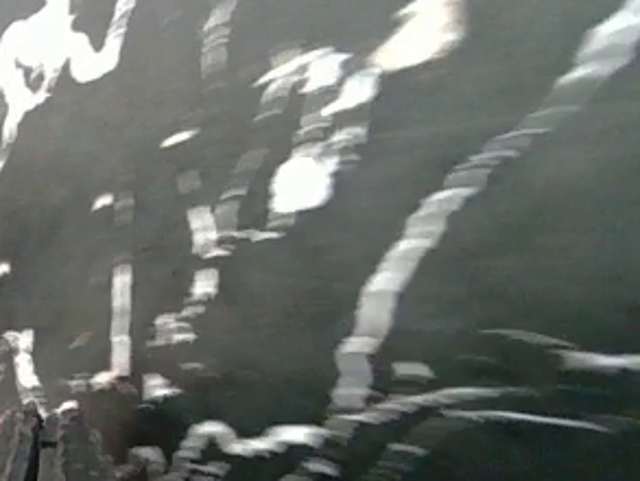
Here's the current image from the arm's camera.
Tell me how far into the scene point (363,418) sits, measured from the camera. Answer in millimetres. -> About 107 millimetres from the camera.
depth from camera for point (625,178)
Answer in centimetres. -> Looks like 8.4 centimetres.
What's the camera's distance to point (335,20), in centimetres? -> Depth: 10.5 centimetres.
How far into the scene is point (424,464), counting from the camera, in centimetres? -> Close to 10.1 centimetres.
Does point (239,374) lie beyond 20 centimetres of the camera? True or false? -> False
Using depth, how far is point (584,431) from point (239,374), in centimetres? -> They're about 4.7 centimetres apart.
